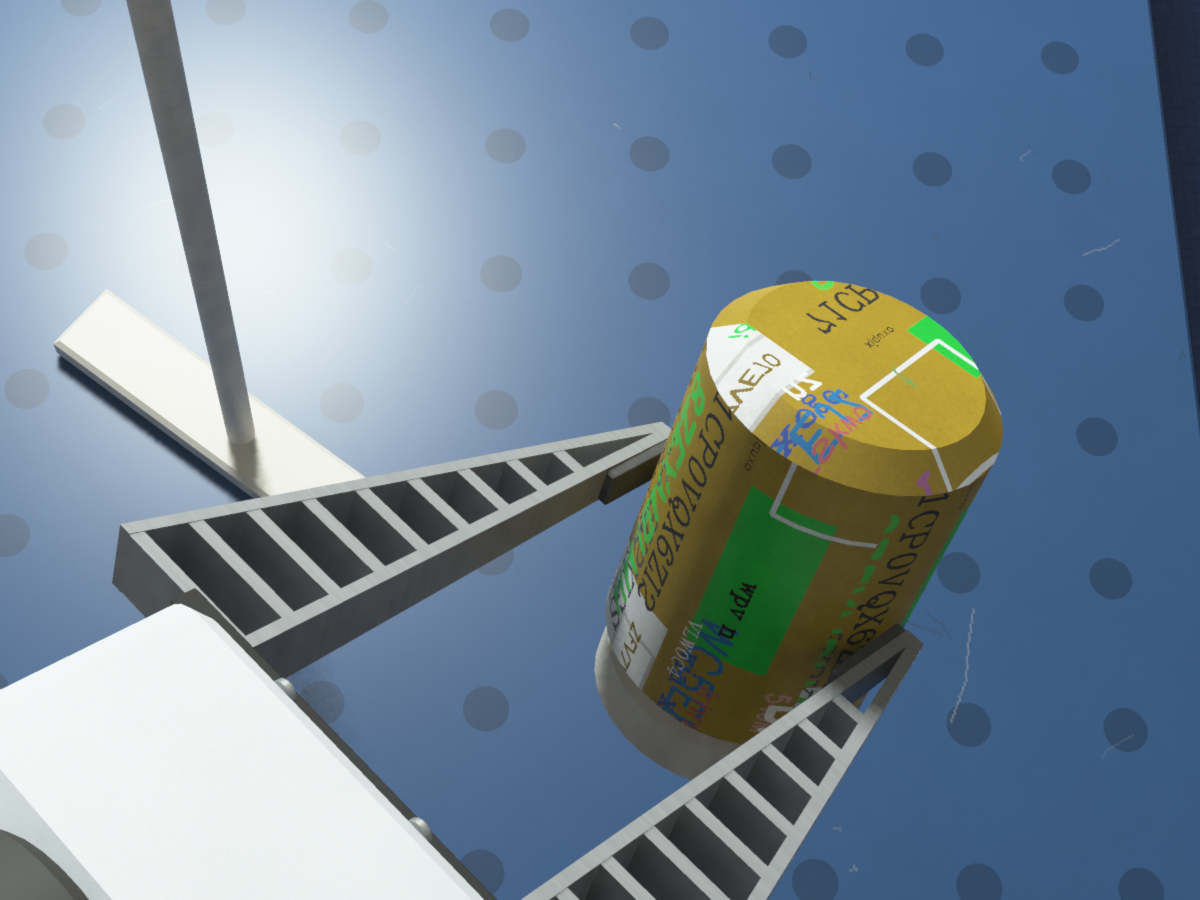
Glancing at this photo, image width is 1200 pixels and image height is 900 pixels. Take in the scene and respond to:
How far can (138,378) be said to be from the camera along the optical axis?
73.2 cm

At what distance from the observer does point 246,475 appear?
0.721m

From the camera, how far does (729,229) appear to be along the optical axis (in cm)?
79.3

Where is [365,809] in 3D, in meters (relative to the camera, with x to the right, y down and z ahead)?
(-0.036, 0.056, 0.301)

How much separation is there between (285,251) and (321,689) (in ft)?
0.595

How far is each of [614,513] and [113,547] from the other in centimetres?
18.8

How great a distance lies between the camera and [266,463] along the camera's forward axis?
2.373ft

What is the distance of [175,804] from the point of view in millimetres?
293

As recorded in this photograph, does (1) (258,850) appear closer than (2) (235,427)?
Yes

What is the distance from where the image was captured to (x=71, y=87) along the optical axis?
793 millimetres

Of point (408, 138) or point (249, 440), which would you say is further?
point (408, 138)

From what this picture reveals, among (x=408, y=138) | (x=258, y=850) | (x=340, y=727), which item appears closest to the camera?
(x=258, y=850)

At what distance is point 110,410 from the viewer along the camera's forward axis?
0.739 metres

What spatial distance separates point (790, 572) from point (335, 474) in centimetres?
38.0

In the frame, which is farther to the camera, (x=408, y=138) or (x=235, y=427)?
(x=408, y=138)

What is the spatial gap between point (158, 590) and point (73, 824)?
70mm

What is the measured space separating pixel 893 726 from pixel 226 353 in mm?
278

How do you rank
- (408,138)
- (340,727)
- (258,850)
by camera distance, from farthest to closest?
1. (408,138)
2. (340,727)
3. (258,850)

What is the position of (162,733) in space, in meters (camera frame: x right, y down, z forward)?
(-0.068, 0.044, 0.301)

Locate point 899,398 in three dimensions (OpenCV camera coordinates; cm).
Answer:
(5.7, -1.0, 36.7)

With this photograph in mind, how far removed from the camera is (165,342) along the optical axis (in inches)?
29.09

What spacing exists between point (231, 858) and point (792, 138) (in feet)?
1.886

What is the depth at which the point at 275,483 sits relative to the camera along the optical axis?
2.364ft
